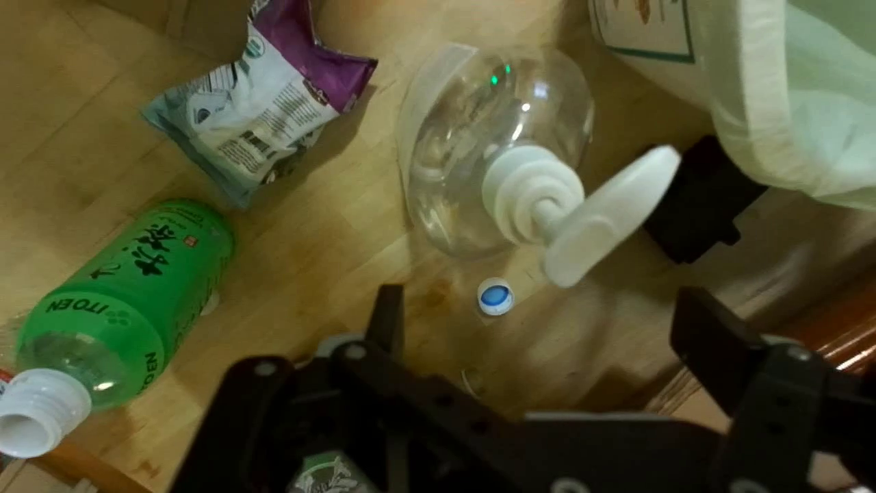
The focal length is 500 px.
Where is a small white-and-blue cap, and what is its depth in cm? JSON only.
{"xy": [496, 297], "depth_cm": 43.7}
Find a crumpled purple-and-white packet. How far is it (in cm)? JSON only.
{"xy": [267, 102], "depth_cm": 29.2}
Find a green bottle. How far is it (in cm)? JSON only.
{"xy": [130, 294], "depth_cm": 25.1}
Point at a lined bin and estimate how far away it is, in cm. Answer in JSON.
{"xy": [762, 89], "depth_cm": 17.9}
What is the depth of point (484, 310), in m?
0.432
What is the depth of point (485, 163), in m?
0.181
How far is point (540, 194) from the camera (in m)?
0.150
